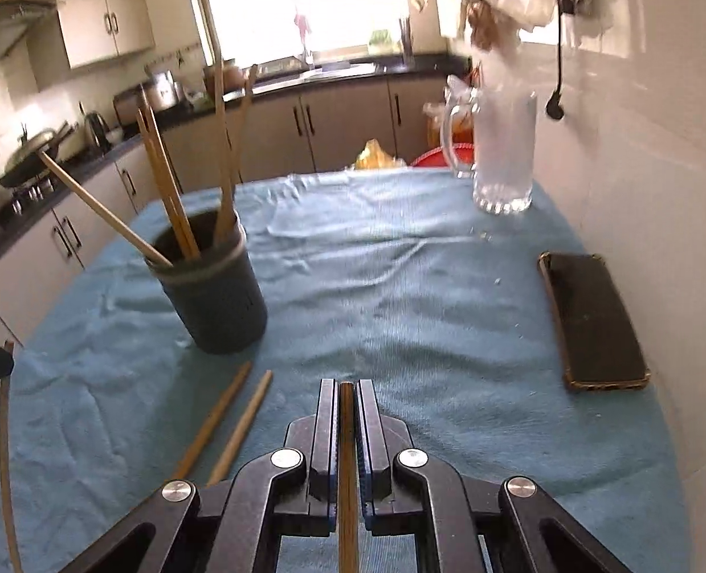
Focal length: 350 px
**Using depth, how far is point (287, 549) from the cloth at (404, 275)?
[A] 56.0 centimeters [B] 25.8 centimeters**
[B] 25.8 centimeters

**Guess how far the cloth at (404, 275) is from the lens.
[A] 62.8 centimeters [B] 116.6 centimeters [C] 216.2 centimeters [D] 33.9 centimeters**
[D] 33.9 centimeters

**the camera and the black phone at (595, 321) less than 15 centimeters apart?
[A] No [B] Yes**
[A] No

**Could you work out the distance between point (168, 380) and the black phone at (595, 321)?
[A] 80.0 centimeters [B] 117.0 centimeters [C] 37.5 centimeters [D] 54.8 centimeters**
[C] 37.5 centimeters

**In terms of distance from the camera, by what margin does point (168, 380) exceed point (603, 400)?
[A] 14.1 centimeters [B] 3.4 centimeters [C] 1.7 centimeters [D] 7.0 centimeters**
[D] 7.0 centimeters

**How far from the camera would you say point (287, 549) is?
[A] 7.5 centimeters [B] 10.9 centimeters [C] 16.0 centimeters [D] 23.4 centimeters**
[C] 16.0 centimeters

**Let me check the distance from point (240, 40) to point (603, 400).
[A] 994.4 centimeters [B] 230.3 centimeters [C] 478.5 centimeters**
[B] 230.3 centimeters

